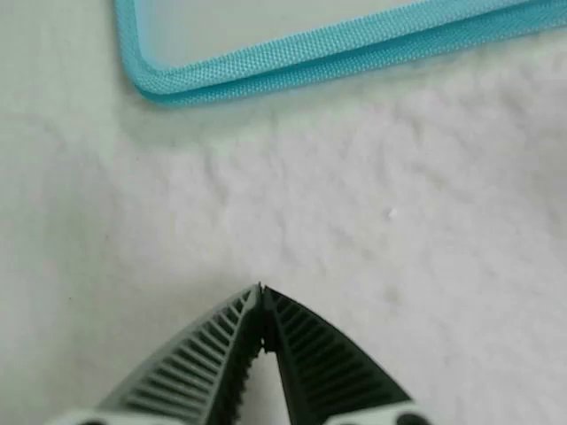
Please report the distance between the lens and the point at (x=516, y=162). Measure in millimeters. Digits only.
148
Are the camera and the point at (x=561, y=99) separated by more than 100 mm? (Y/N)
Y
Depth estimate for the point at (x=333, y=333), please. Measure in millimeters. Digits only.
99
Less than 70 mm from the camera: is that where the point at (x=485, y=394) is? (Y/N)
N
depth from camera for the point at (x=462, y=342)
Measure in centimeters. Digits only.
14.3
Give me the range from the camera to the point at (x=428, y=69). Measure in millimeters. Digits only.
156
